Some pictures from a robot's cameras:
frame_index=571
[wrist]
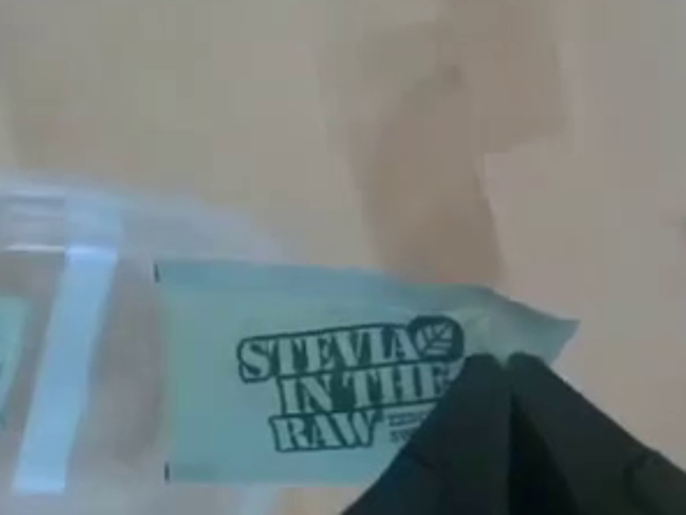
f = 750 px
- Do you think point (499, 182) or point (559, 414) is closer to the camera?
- point (559, 414)
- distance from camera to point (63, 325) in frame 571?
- 20.3 cm
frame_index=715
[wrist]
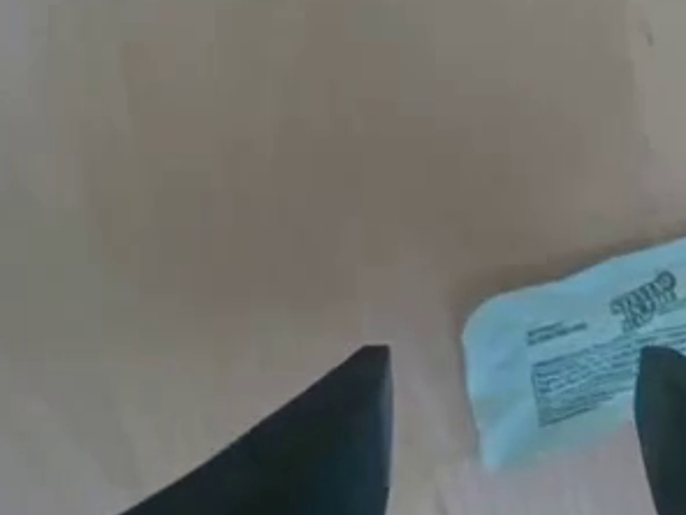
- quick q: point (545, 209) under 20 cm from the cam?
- yes
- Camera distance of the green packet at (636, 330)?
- 13.3 cm
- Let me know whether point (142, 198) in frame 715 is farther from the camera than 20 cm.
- no
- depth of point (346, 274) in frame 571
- 23.7 cm
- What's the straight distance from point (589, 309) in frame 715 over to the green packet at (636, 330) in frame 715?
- 1.1 cm
